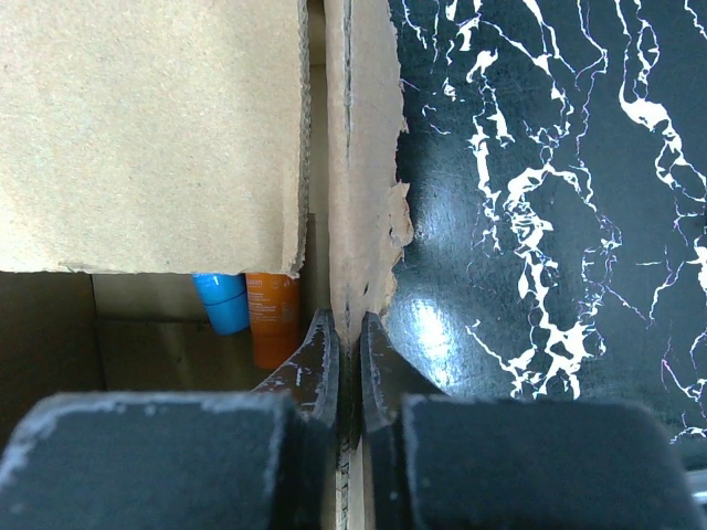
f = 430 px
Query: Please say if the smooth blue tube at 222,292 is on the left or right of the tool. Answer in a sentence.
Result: To line up with the smooth blue tube at 222,292, the gripper must shift left.
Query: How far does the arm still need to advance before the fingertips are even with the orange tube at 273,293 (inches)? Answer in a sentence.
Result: Moving straight along its axis, the tool tip reaches the level of the orange tube at 273,293 after 2.7in.
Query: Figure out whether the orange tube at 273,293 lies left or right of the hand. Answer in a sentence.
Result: The side of the gripper that the orange tube at 273,293 is on is the left.
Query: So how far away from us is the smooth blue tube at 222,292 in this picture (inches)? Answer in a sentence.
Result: The smooth blue tube at 222,292 appears at a camera distance of 10.1in.
